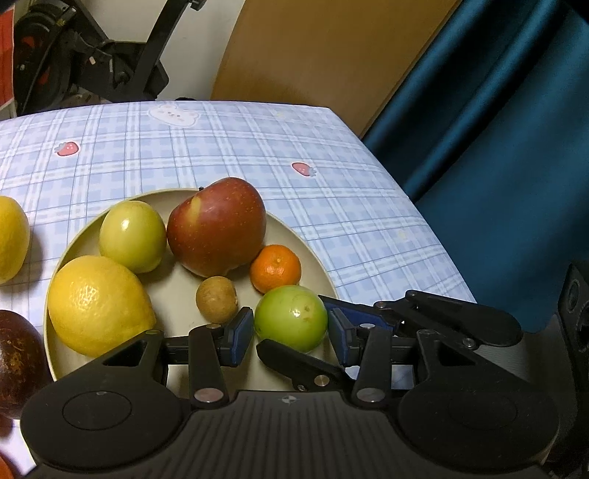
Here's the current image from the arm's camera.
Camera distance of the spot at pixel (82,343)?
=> 9.6 centimeters
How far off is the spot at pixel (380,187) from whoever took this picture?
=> 36.6 centimeters
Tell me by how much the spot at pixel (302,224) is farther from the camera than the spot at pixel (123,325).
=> 15.5 centimeters
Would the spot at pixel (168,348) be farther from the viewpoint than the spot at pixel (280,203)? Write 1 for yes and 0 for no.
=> 0
